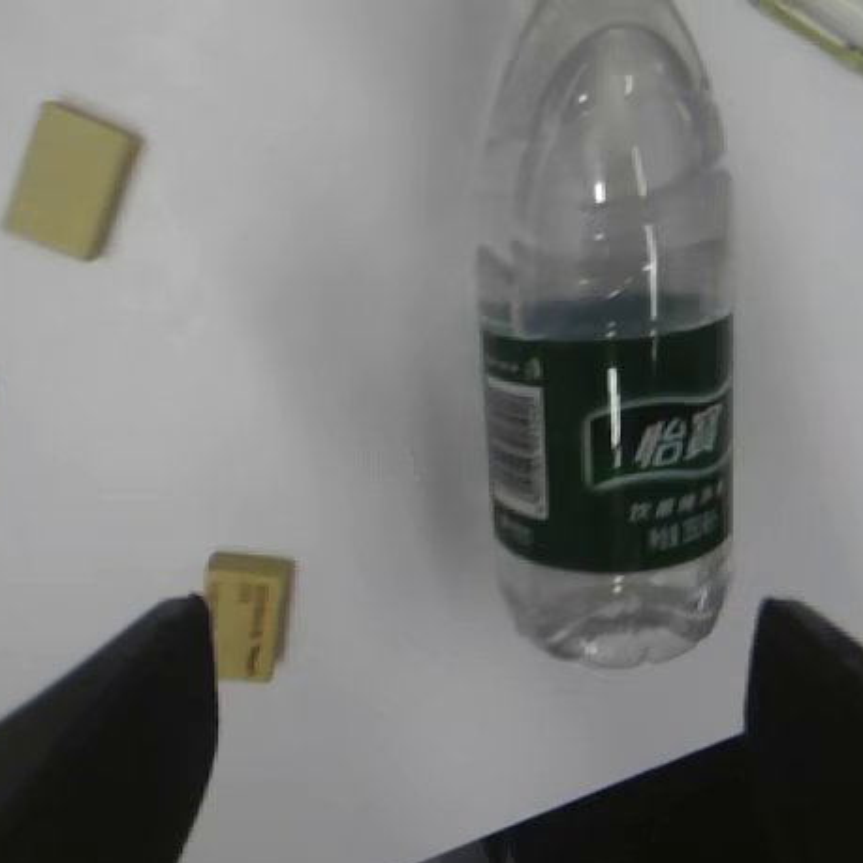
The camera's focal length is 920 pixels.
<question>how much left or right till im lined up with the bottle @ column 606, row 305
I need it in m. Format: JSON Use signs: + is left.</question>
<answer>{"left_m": -0.028}</answer>
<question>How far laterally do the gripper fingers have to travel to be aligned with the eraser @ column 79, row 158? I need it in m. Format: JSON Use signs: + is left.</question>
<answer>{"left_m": 0.091}</answer>
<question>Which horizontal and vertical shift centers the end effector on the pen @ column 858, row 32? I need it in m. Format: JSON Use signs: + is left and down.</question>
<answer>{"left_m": -0.096, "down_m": -0.079}</answer>
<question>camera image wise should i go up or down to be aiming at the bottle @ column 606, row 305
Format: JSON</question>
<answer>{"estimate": "up"}</answer>
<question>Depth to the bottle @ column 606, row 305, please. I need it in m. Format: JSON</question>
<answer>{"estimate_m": 0.196}</answer>
